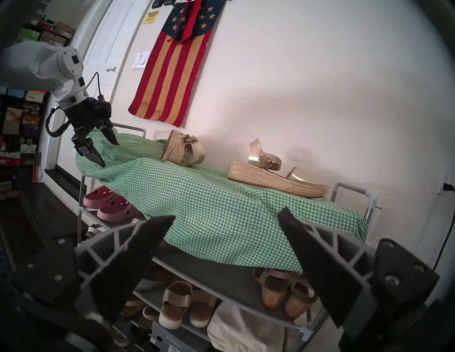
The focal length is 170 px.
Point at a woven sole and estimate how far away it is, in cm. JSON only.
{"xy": [244, 172], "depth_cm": 43.1}
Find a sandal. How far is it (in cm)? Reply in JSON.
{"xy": [179, 142], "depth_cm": 55.1}
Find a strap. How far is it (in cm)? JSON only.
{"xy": [199, 296], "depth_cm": 52.1}
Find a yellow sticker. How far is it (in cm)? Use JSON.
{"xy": [150, 16], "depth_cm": 90.5}
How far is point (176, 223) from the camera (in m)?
0.384
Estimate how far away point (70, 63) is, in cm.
28.8
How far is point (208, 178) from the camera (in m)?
0.425
